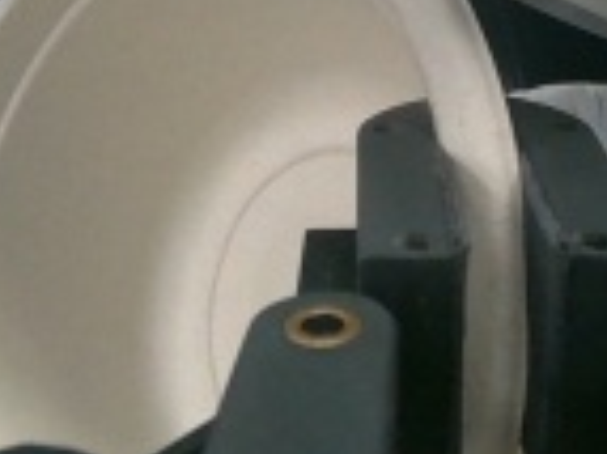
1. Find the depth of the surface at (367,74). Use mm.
169
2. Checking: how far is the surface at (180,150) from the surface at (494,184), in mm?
121
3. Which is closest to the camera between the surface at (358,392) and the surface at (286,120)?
surface at (358,392)
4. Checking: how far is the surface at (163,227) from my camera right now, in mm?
208
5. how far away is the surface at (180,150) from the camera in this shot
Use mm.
202
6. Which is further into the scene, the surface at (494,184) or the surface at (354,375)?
surface at (494,184)
